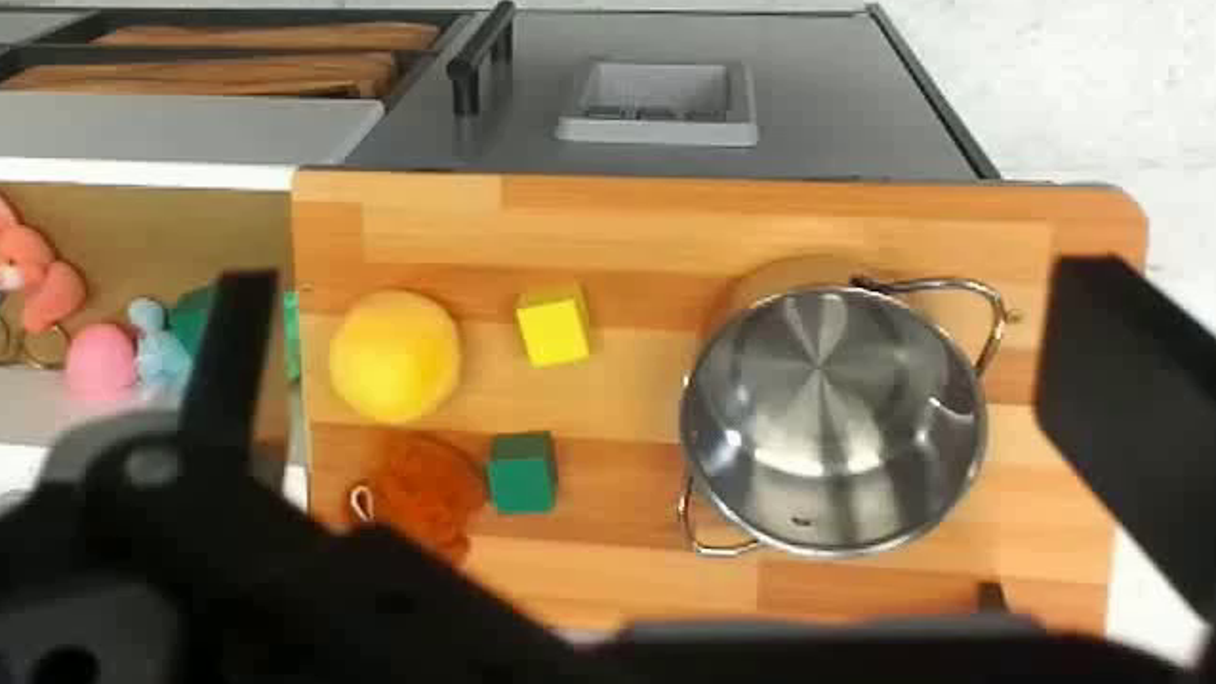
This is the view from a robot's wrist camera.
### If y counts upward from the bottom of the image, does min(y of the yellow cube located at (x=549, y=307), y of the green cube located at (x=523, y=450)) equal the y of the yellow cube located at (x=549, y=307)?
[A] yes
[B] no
[B]

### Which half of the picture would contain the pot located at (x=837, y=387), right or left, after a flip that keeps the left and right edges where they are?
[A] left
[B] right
[B]

